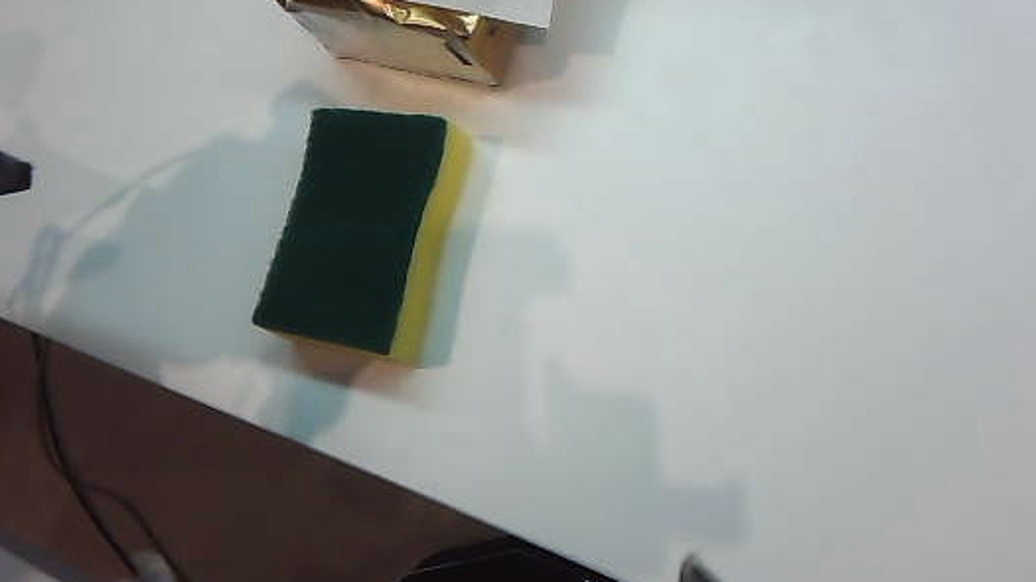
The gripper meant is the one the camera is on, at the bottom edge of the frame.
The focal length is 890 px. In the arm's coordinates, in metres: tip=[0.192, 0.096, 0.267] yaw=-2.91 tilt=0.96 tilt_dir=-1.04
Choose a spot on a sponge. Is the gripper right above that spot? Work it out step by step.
Sponge: pixel (352, 277)
Going straight down, the gripper lands at: (773, 564)
Offset right in the image ~ -0.157 m
Offset up in the image ~ 0.108 m
Image right, in the arm's axes = (cos(yaw), sin(yaw)) = (cos(-2.91), sin(-2.91)) = (-0.973, -0.230)
Image up, in the arm's axes = (-sin(yaw), cos(yaw)) = (0.230, -0.973)
Move = offset right * image right + offset up * image up = -0.157 * (-0.973, -0.230) + 0.108 * (0.230, -0.973) = (0.178, -0.069) m
Goal = tip + move = (0.192, 0.096) + (0.178, -0.069) = (0.370, 0.027) m
Length of the move = sqrt(0.178**2 + (-0.069)**2) = 0.191 m
Lined up (within 0.02 m)? 0.191 >= 0.02, so no
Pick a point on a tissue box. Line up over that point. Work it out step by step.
Tissue box: pixel (405, 34)
Going straight down, the gripper lands at: (773, 564)
Offset right in the image ~ -0.125 m
Offset up in the image ~ 0.204 m
Image right, in the arm's axes = (cos(yaw), sin(yaw)) = (cos(-2.91), sin(-2.91)) = (-0.973, -0.230)
Image up, in the arm's axes = (-sin(yaw), cos(yaw)) = (0.230, -0.973)
Move = offset right * image right + offset up * image up = -0.125 * (-0.973, -0.230) + 0.204 * (0.230, -0.973) = (0.169, -0.170) m
Goal = tip + move = (0.192, 0.096) + (0.169, -0.170) = (0.361, -0.074) m
Length of the move = sqrt(0.169**2 + (-0.170)**2) = 0.240 m
Already lined up (within 0.02 m)? 0.240 >= 0.02, so no
